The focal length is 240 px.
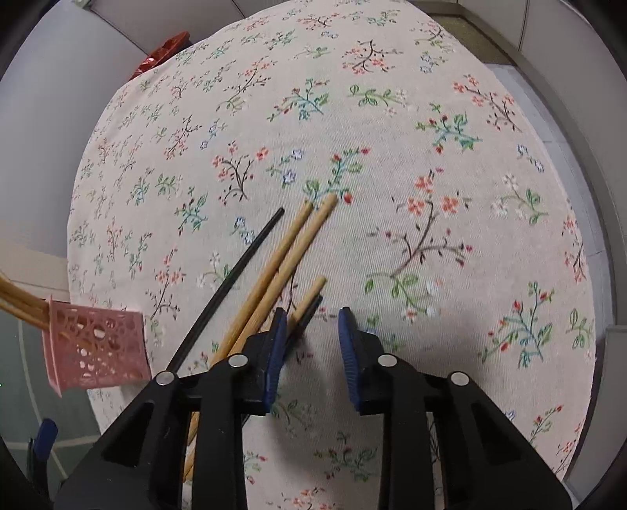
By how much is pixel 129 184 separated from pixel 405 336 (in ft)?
1.06

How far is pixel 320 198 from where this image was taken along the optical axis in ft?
0.46

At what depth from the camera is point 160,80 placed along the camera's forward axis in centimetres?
26.4

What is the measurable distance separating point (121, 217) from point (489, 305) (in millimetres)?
347

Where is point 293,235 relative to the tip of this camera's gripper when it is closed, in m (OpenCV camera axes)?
(-0.013, -0.049, 0.010)

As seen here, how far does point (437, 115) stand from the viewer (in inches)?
4.84

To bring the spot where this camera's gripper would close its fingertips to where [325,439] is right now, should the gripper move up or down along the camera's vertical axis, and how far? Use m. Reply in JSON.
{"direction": "down", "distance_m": 0.069}

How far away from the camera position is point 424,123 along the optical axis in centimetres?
12.5

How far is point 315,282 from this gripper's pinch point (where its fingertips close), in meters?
0.02

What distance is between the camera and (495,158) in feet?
0.35

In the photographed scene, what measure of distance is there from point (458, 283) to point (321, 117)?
0.451 feet

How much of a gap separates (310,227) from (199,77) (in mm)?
269

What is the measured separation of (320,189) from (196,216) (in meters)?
0.10

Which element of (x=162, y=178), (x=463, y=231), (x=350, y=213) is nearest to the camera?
(x=463, y=231)

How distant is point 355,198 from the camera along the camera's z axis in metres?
0.13

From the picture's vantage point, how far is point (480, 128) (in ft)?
0.36

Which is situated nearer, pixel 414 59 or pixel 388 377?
pixel 388 377

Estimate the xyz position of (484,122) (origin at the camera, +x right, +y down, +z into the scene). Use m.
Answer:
(0.112, -0.087, 0.110)

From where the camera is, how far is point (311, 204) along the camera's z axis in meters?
0.14

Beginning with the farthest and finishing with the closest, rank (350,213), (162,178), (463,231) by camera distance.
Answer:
(162,178) > (350,213) > (463,231)

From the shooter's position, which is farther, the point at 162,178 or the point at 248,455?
the point at 162,178

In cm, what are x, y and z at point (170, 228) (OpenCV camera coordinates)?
(-12.2, -2.3, 18.0)

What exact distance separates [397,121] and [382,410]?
0.16 m

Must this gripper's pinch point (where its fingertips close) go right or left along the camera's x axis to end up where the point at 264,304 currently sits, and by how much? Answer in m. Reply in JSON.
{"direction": "left", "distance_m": 0.029}

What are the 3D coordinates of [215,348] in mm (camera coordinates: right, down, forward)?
(-66, 62, 146)

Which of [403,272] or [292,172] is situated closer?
[403,272]

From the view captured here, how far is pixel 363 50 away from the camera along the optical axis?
0.490ft
